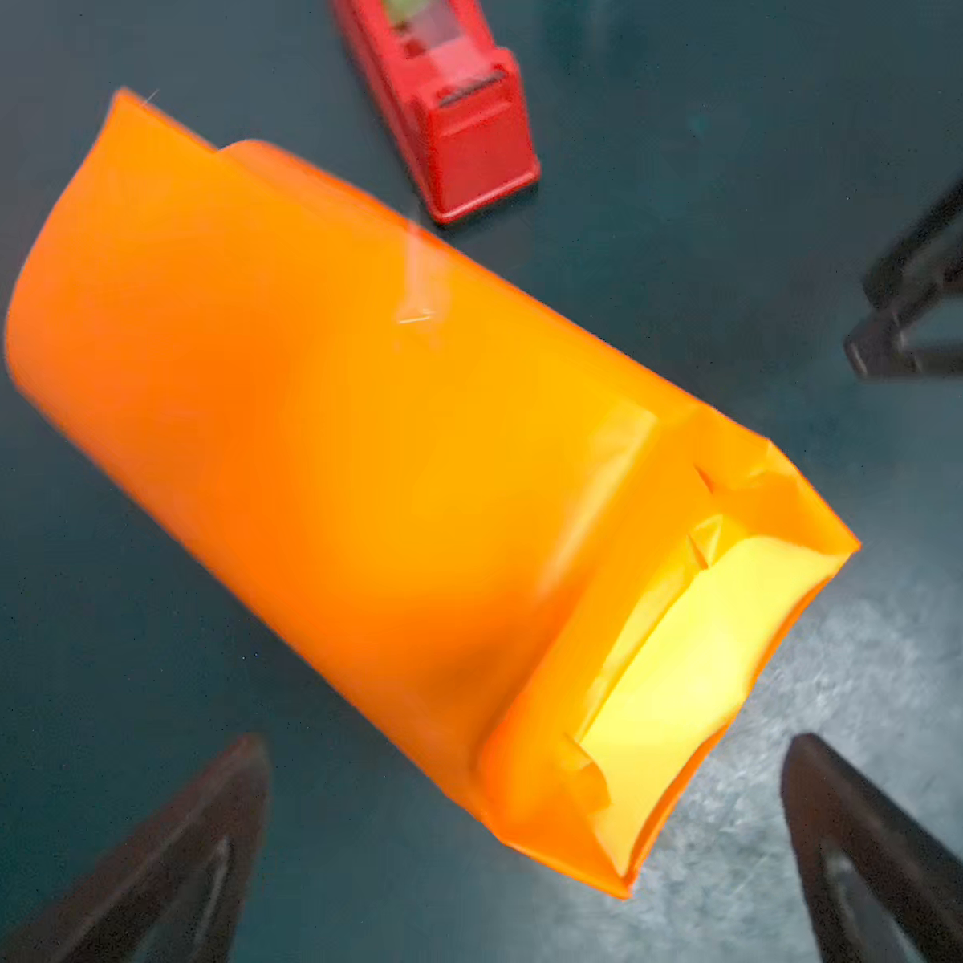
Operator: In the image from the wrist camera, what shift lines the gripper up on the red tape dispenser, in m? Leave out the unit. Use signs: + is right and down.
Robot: (-0.031, -0.122)
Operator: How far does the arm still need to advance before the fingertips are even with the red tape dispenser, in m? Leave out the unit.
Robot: 0.208
